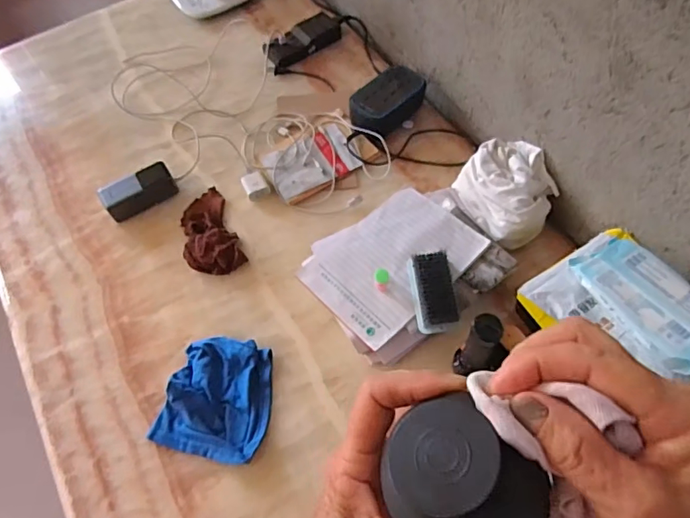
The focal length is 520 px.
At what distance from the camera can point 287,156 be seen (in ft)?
3.280

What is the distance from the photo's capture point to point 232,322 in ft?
2.794

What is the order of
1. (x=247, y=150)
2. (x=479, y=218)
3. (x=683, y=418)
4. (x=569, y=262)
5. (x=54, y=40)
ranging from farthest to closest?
(x=54, y=40)
(x=247, y=150)
(x=479, y=218)
(x=569, y=262)
(x=683, y=418)

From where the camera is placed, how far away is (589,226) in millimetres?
838

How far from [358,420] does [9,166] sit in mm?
1092

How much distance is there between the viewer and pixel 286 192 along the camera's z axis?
0.958 metres

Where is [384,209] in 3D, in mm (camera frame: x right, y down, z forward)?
(67, -84, 886)

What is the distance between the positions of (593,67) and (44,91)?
1.089m

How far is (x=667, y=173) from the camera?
2.175 ft

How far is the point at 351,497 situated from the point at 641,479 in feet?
0.380

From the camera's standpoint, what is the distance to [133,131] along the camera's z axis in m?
1.063

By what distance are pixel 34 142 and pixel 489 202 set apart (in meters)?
0.914

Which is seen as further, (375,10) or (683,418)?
(375,10)

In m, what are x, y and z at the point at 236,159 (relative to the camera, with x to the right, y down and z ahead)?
(-0.211, -0.193, 1.010)

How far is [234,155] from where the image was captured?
3.323 feet

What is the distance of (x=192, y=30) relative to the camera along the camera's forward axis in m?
1.209

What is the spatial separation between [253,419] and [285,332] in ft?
0.469

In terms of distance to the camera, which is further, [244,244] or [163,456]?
[244,244]

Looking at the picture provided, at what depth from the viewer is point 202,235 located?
90.1 centimetres

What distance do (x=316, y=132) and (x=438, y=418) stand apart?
2.864 ft

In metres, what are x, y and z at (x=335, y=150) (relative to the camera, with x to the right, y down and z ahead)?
(-0.018, -0.207, 0.998)

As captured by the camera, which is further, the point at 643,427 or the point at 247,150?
the point at 247,150

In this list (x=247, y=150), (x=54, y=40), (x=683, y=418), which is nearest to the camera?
(x=683, y=418)
